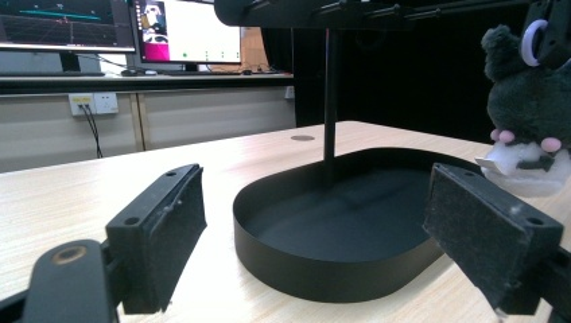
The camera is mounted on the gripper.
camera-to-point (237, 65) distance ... 72 inches
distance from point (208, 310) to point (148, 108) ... 54 inches
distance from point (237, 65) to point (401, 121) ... 45 inches
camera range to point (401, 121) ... 43 inches
